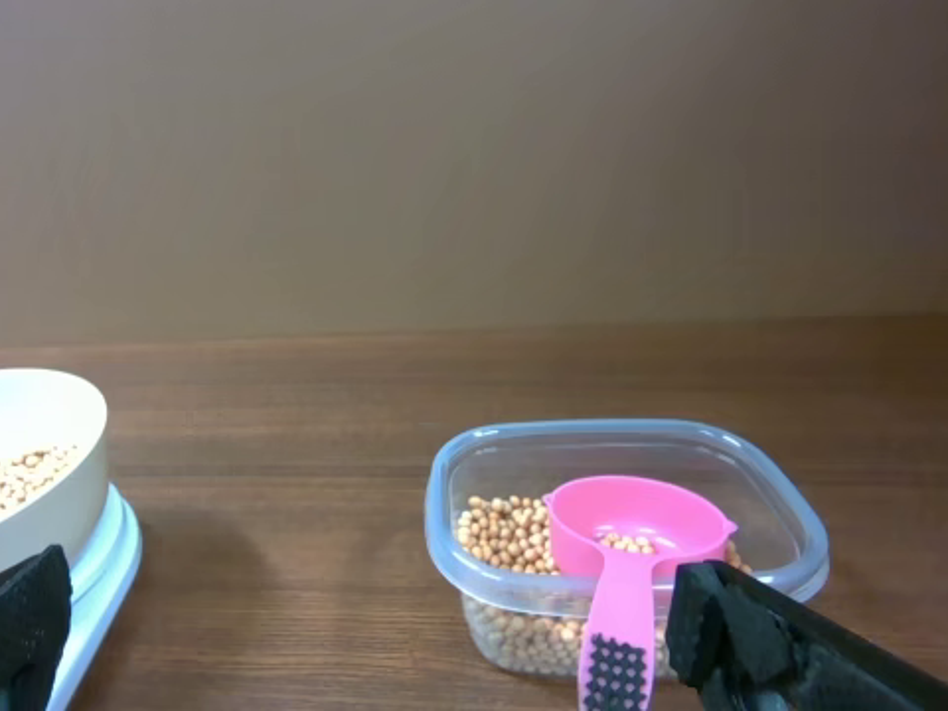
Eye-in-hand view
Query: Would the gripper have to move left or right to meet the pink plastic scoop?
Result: right
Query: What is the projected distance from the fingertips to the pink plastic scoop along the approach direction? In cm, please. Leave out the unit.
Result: 17.9
